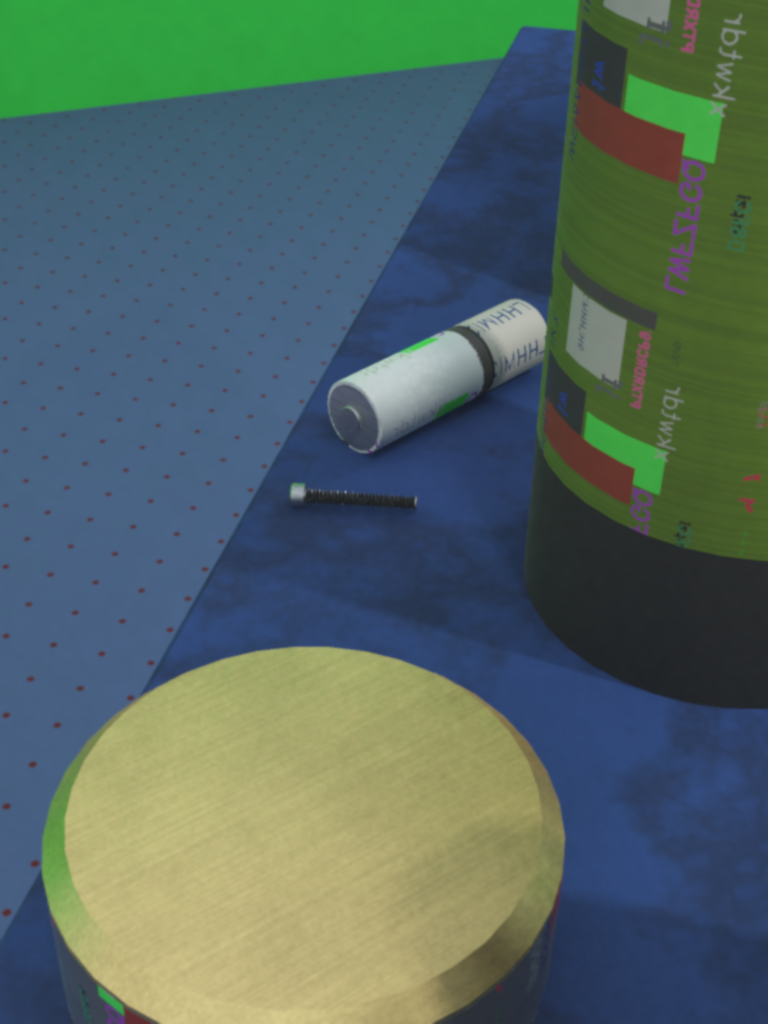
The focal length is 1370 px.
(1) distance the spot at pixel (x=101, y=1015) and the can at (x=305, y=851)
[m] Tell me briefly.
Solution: Between the spot at pixel (x=101, y=1015) and the can at (x=305, y=851), the distance is 0.039 m.
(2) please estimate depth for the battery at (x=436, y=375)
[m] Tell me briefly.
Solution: The battery at (x=436, y=375) has a depth from the camera of 0.372 m.
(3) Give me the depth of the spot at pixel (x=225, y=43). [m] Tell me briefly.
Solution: The spot at pixel (x=225, y=43) lies at roughly 2.810 m from the camera.
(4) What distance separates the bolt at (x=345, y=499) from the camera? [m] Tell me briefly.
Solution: The bolt at (x=345, y=499) appears at a camera distance of 0.348 m.
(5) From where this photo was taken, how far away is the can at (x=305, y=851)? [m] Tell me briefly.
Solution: Along the camera's viewing axis, the can at (x=305, y=851) is 0.215 m out.
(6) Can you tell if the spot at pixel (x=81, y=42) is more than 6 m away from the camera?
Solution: No
